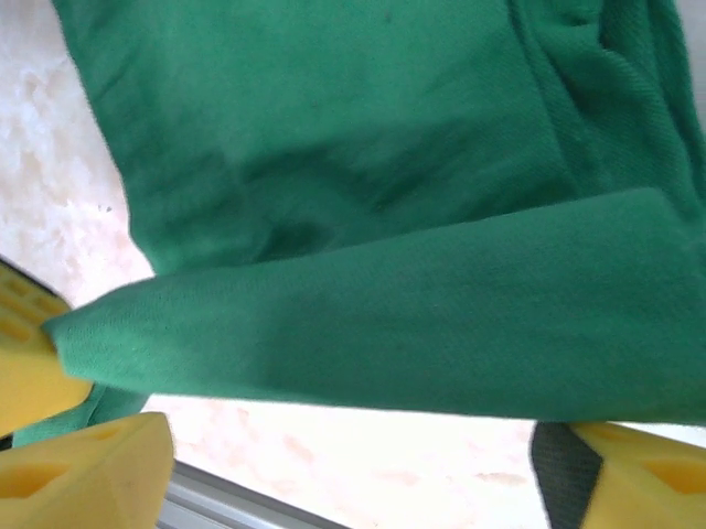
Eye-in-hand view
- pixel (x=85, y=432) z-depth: 80 millimetres.
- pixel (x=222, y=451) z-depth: 281 millimetres.
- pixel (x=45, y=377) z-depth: 133 millimetres.
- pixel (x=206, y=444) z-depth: 287 millimetres.
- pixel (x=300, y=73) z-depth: 187 millimetres.
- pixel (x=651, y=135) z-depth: 130 millimetres.
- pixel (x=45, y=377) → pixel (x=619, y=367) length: 154 millimetres.
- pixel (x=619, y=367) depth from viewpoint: 71 millimetres.
